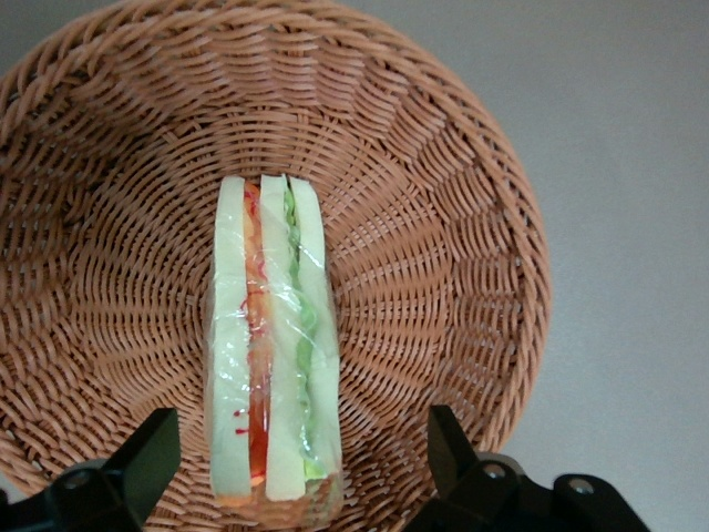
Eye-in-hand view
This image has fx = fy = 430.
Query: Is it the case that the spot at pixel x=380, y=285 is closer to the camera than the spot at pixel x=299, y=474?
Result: Nope
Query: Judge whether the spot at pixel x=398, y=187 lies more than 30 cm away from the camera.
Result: Nope
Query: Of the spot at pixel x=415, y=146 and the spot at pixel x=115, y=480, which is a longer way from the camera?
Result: The spot at pixel x=415, y=146
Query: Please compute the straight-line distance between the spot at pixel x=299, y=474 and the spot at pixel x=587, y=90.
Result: About 24.8 cm
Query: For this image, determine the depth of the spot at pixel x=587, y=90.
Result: About 24.2 cm
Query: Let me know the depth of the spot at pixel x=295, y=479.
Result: About 13.9 cm
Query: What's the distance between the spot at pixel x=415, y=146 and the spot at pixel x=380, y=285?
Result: About 7.8 cm
